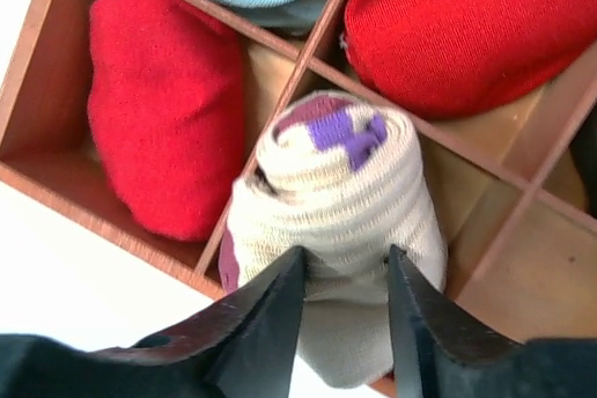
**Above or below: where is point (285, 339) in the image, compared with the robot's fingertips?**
Below

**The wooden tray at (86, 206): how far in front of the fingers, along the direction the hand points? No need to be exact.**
About 2 centimeters

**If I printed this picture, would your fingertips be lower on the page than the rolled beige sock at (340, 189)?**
Yep

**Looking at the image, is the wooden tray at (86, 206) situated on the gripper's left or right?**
Left

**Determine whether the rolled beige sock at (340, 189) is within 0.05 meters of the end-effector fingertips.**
Yep

